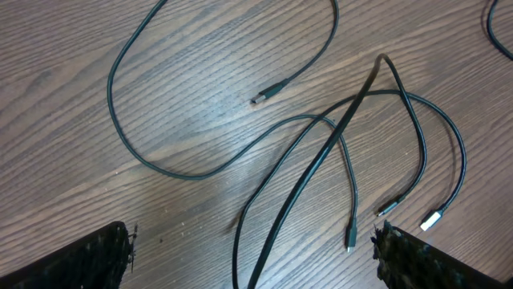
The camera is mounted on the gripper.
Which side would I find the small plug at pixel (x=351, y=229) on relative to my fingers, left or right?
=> right
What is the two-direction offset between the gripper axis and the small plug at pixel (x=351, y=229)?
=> right by 11.3 cm; down by 15.6 cm
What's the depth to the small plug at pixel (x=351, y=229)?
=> 31.1 cm
